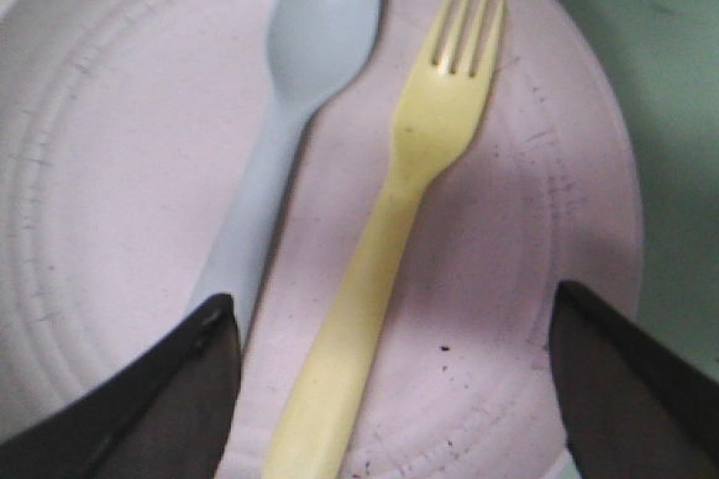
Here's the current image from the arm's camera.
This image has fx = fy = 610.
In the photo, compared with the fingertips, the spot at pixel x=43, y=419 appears lower.
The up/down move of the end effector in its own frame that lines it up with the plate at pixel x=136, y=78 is 3.0 cm up.
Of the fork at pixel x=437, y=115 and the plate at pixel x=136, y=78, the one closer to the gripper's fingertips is the fork.
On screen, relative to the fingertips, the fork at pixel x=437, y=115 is higher.
